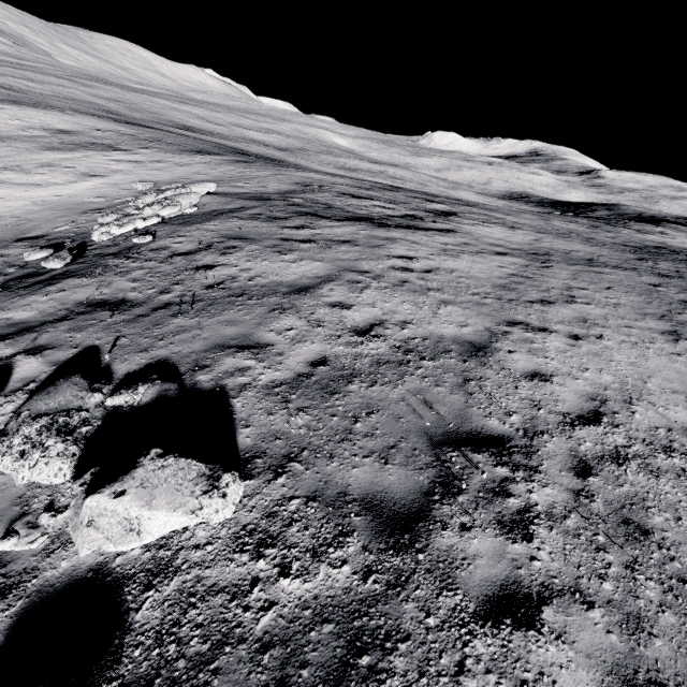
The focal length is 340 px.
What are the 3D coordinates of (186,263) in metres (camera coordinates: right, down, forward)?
(-4.32, -2.20, 9.44)

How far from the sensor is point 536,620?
9.95 ft

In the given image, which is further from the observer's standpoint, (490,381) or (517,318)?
(517,318)

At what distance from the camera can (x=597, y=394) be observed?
6.02m

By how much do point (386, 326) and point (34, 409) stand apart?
19.3ft

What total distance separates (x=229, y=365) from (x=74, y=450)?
7.50 feet

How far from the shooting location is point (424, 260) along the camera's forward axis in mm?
10805

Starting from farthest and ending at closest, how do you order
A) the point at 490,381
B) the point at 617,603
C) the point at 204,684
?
the point at 490,381 → the point at 617,603 → the point at 204,684

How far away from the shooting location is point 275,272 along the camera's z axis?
907cm

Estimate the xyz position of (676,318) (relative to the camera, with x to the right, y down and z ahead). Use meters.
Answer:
(9.57, -0.72, 9.86)

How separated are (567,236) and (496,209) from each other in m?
6.46

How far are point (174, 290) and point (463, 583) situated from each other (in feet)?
26.9

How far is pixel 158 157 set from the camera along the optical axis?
74.0 ft

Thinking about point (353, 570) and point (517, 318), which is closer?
point (353, 570)

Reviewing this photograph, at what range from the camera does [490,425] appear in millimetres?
4996

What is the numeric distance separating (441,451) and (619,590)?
208 centimetres

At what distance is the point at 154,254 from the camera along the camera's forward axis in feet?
32.2

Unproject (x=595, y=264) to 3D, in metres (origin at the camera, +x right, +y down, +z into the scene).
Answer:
(10.49, -3.29, 14.31)

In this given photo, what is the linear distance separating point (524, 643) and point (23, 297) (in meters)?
11.3

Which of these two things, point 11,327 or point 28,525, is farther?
point 11,327

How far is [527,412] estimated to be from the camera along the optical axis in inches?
211

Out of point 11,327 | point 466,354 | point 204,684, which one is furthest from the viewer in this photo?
point 11,327

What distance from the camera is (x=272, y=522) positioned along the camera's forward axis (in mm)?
3654
